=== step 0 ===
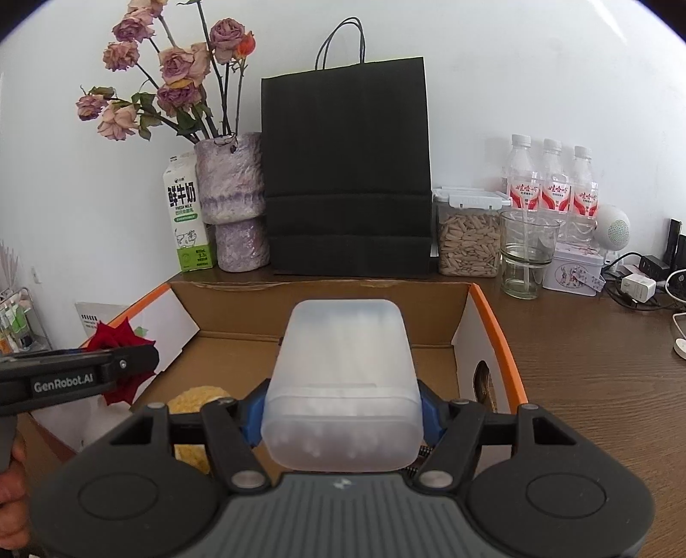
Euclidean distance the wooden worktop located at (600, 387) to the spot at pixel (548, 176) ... 36 cm
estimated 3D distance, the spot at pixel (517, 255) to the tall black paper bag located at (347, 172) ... 26 cm
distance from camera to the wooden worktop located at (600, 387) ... 22 cm
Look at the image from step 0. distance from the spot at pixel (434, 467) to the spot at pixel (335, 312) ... 10 cm
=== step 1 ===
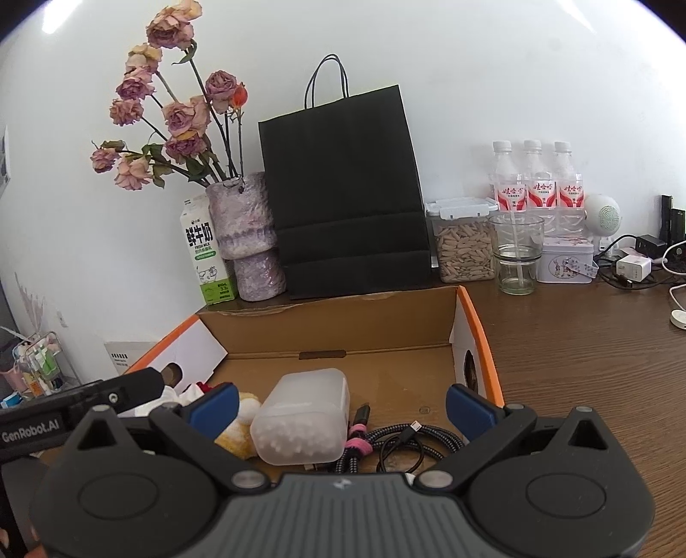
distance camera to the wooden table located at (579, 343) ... 28 cm
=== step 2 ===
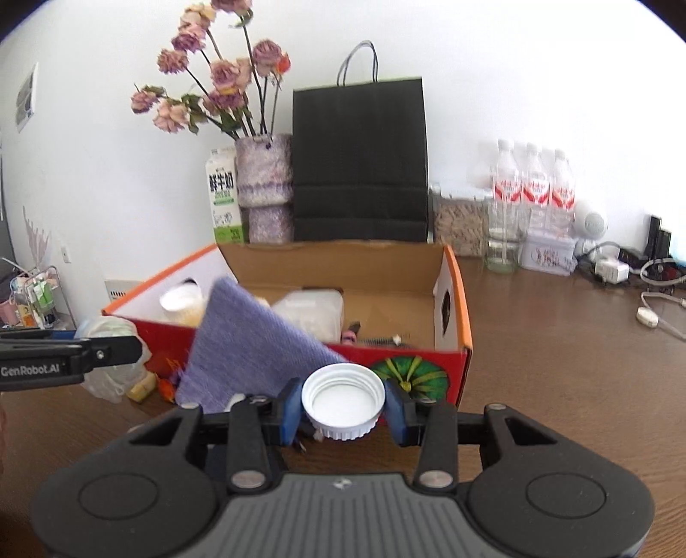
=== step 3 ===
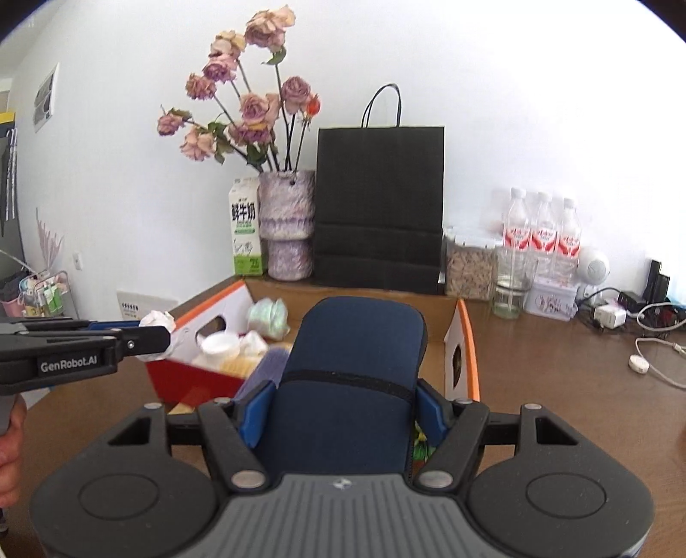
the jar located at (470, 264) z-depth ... 56 cm
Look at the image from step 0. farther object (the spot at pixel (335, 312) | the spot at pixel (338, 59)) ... the spot at pixel (338, 59)
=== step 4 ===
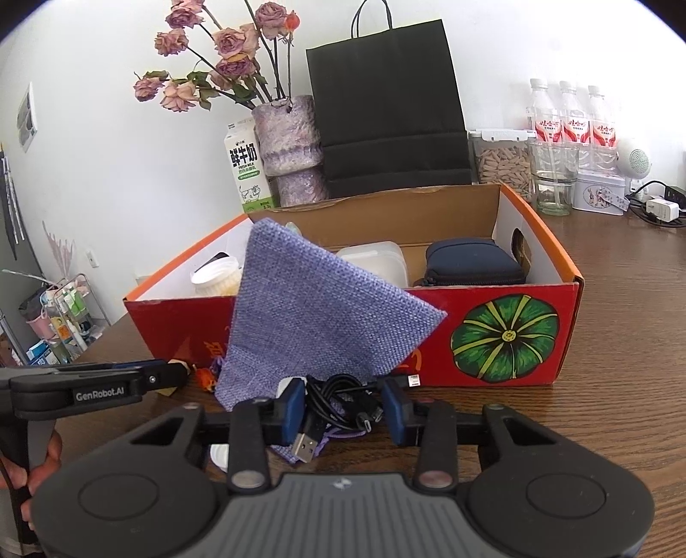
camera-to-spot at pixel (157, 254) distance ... 99 cm
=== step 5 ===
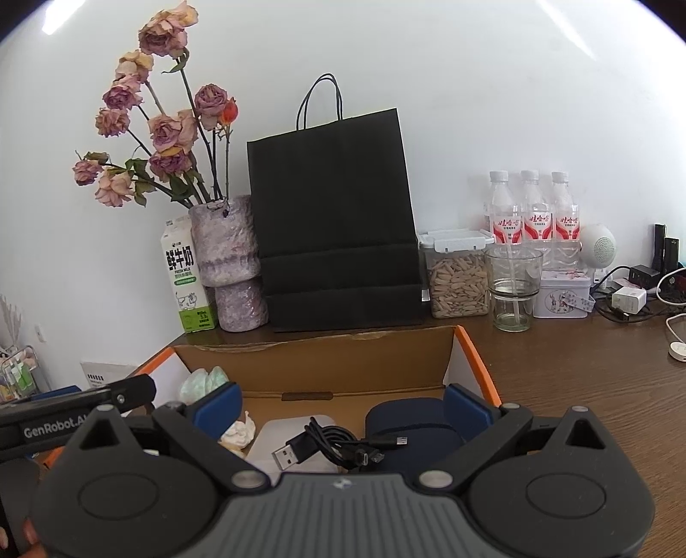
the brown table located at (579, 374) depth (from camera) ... 28 cm
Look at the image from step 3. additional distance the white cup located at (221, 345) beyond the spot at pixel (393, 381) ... 18 cm
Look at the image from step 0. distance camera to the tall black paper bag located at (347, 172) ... 43 cm
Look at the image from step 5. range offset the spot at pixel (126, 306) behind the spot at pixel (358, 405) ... 45 cm
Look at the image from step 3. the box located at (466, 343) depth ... 31 cm
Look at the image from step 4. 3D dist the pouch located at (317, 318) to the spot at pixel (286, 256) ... 4 cm
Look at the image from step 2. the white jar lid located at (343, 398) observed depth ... 13 cm
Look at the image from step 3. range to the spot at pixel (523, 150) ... 53 cm
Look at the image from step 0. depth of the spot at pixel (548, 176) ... 41 cm
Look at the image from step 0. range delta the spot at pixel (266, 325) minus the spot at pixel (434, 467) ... 27 cm
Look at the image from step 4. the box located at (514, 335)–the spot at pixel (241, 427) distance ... 13 cm
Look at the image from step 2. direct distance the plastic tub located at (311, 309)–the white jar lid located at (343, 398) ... 15 cm
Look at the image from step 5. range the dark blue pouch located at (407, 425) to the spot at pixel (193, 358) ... 26 cm
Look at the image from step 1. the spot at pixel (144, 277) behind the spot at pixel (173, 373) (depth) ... 49 cm
